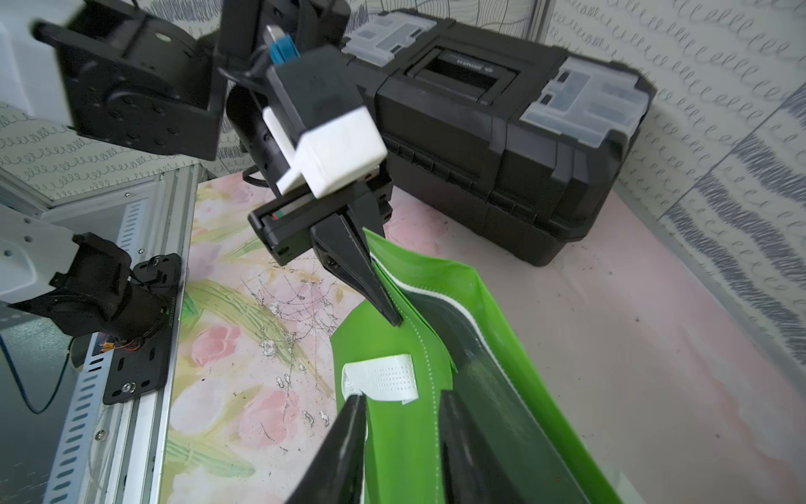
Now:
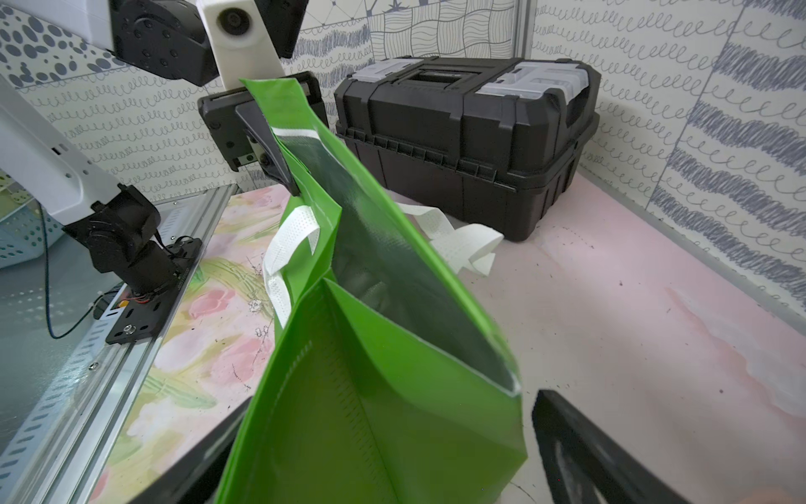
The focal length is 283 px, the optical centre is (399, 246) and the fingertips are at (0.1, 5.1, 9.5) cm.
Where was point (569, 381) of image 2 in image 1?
[592, 430]
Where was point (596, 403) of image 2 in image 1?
[615, 452]
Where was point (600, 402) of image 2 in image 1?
[619, 451]
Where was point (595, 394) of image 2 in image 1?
[615, 443]
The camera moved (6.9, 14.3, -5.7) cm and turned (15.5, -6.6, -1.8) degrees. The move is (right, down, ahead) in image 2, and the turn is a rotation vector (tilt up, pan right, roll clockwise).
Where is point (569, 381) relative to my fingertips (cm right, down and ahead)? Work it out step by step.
Same point in image 1: (592, 430)
Lens distortion: small
Without the rotation = (592, 430) rotated by (-15.5, 6.6, 1.8) degrees = (703, 610)
Parallax in y = 610 − 381 = 229 px
Pixels from centre = 610 − 246 = 364 px
Depth = (focal length × move down − pixels from centre × move ahead) ÷ parallax = (283 × 14.3 − 364 × (-5.7)) ÷ 229 = (4046.9 − (-2074.8)) ÷ 229 = 6121.7 ÷ 229 = 26.7 cm
Right of the camera ≈ 16.1 cm
Down from the camera ≈ 12.0 cm
From the fingertips = (right, down, depth) − fingertips = (16.1, 12.0, 26.7) − (0.1, 5.1, 9.5) = (16.0, 6.9, 17.2) cm
Is that point where the fingertips would close? no
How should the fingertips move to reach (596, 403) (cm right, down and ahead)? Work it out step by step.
Same point in image 1: (615, 452)
Lens distortion: small
Without the rotation = (615, 452) rotated by (-15.5, 6.6, 1.8) degrees = (749, 658)
Parallax in y = 658 − 403 = 255 px
Pixels from centre = 658 − 246 = 412 px
Depth = (focal length × move down − pixels from centre × move ahead) ÷ parallax = (283 × 14.3 − 412 × (-5.7)) ÷ 255 = (4046.9 − (-2348.4)) ÷ 255 = 6395.3 ÷ 255 = 25.1 cm
Right of the camera ≈ 17.6 cm
Down from the camera ≈ 13.1 cm
From the fingertips = (right, down, depth) − fingertips = (17.6, 13.1, 25.1) − (0.1, 5.1, 9.5) = (17.5, 8.0, 15.6) cm
Is that point where the fingertips would close? no
